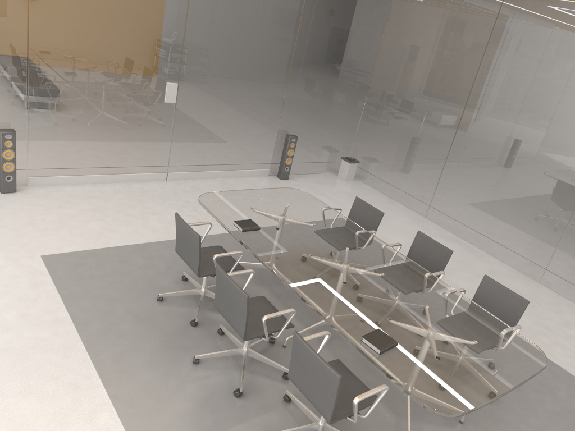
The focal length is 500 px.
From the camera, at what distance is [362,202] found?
5.33 metres

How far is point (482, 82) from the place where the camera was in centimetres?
671

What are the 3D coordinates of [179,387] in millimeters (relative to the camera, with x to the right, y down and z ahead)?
(-748, 1191, 3447)

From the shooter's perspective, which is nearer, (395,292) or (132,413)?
(132,413)

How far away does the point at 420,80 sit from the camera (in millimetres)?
7492

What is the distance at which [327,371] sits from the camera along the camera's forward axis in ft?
9.10

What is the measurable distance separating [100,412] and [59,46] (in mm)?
3934

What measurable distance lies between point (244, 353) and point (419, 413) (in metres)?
1.38

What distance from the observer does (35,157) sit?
5.65 metres

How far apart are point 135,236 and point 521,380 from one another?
3800mm

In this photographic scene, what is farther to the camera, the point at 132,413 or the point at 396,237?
the point at 396,237

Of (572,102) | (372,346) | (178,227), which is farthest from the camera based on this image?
(572,102)

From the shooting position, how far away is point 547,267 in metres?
6.86

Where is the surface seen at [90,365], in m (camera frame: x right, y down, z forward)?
(-1.37, 1.04, 3.46)

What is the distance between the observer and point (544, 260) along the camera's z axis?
6.25 metres

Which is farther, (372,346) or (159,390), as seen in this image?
(159,390)

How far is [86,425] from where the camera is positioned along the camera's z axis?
3.02 metres

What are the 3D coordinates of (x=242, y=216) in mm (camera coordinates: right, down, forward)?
(-403, 8, 4498)

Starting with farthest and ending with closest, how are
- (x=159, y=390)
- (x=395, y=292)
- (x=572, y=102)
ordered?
(x=572, y=102) → (x=395, y=292) → (x=159, y=390)

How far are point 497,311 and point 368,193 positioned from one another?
4.10m

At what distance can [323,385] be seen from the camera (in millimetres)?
2835

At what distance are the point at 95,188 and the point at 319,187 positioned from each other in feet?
11.0

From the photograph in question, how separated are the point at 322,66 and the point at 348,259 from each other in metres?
4.25
